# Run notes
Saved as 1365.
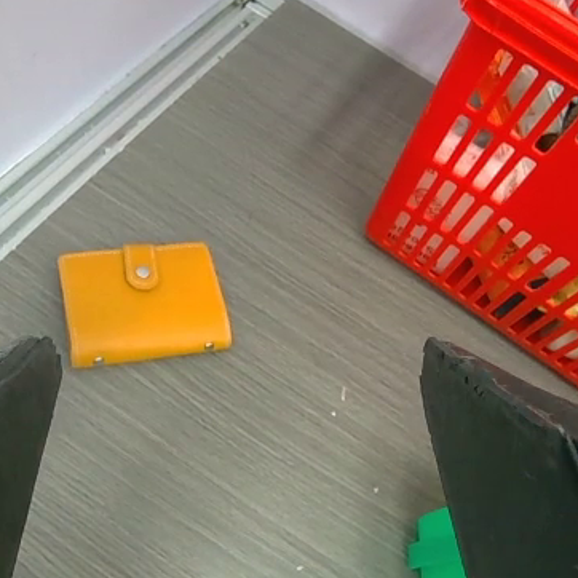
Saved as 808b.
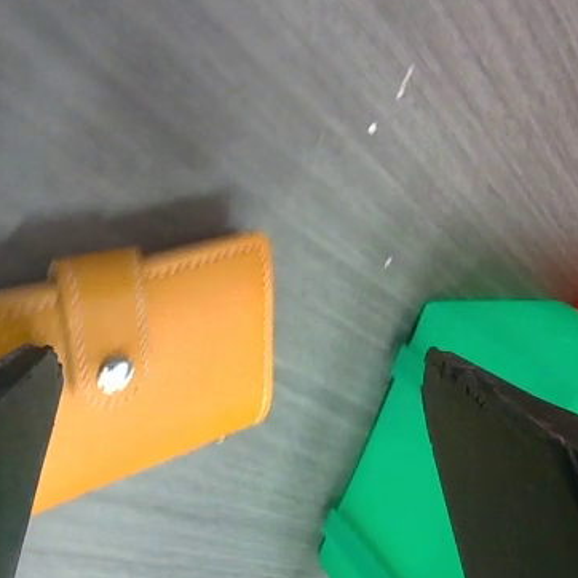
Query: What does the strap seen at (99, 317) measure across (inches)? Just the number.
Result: 0.8
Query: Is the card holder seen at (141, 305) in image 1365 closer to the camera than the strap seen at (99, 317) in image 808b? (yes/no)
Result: no
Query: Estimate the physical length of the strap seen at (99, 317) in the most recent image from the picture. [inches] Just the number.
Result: 1.6
